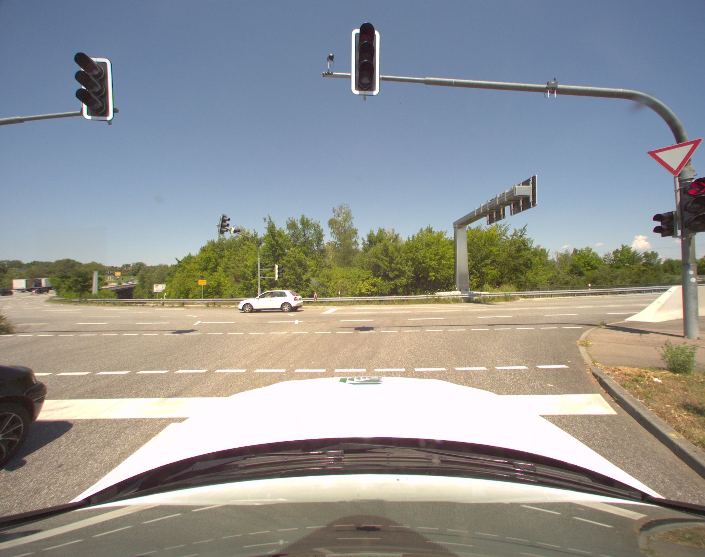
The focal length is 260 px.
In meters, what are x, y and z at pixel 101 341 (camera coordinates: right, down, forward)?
(-7.38, 1.82, 7.59)

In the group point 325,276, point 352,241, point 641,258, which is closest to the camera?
point 325,276

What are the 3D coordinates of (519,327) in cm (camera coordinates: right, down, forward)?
(502, 154, 819)

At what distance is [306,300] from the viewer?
1662 centimetres

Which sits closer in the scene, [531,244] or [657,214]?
[657,214]

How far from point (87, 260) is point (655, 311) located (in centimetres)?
5365

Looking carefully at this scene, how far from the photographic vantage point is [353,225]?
130 ft

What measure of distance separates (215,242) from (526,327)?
4653cm

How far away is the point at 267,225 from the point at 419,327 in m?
29.1

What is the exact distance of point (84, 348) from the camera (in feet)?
21.8

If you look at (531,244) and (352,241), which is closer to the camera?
(531,244)

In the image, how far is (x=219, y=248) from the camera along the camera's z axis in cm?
4330

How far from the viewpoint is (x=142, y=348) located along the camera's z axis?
645 cm

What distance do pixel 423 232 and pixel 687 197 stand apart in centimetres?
2321

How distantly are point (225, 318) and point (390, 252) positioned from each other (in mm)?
16921

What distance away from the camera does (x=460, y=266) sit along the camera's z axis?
26504mm

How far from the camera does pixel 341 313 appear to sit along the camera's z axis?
14.7 metres

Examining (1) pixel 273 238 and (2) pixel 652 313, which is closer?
(2) pixel 652 313

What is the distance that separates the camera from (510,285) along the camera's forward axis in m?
31.0

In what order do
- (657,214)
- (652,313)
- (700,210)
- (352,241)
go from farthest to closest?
(352,241), (652,313), (657,214), (700,210)

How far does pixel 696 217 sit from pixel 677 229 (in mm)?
382

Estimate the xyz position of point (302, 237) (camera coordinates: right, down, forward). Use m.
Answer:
(-7.88, -5.55, 37.68)

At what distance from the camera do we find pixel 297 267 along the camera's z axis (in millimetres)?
28890
